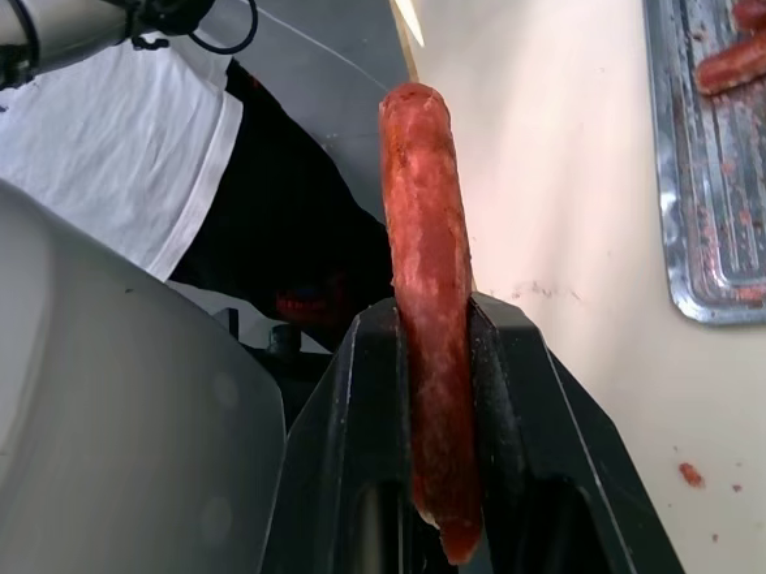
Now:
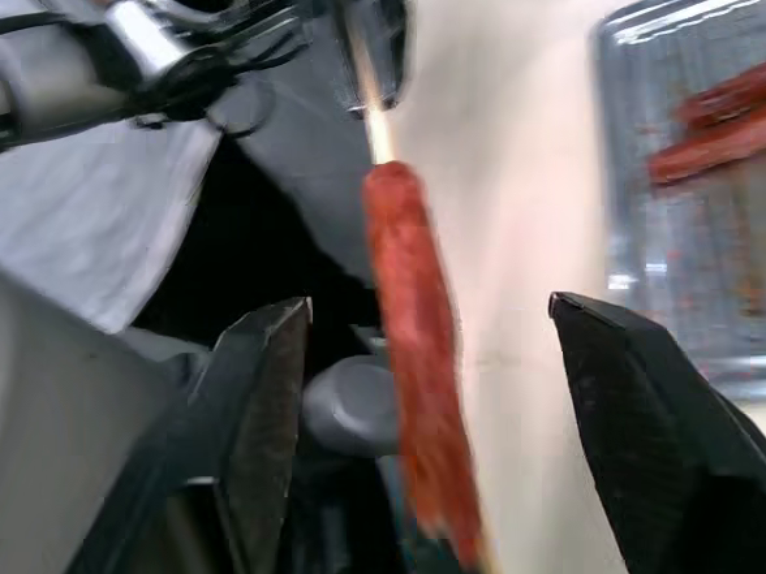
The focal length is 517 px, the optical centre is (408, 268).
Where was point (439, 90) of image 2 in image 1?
[470, 18]
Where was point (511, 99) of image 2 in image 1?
[546, 19]
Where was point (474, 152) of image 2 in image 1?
[508, 79]
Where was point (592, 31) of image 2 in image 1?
out of view
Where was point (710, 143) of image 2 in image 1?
out of view
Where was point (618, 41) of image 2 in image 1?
out of view
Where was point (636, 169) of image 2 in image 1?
[684, 81]
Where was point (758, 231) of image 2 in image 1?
out of view
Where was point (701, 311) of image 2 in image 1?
[756, 227]
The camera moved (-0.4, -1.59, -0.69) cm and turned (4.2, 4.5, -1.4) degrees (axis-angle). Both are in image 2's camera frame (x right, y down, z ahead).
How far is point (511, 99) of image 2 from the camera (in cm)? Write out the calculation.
Same point in image 1: (546, 19)
Lens distortion: small
Without the rotation = (546, 19) rotated by (-4.2, -4.5, 1.4) degrees = (505, 71)
Disparity in y = 71 - 99 = -28 px
Pixels from centre = 71 - 268 = -197 px
Depth = (focal length * move down - pixels from centre * move ahead) / disparity = (517 * (-1.59) - (-197) * (-0.69)) / (-28) = (-822.03 - 135.93) / (-28) = -957.96 / (-28) = 34.2 cm
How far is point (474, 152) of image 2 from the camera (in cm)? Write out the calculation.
Same point in image 1: (508, 79)
Lens distortion: small
Without the rotation = (508, 79) rotated by (-4.2, -4.5, 1.4) degrees = (469, 125)
Disparity in y = 125 - 152 = -27 px
Pixels from centre = 125 - 268 = -143 px
Depth = (focal length * move down - pixels from centre * move ahead) / disparity = (517 * (-1.59) - (-143) * (-0.69)) / (-27) = (-822.03 - 98.67) / (-27) = -920.7 / (-27) = 34.1 cm
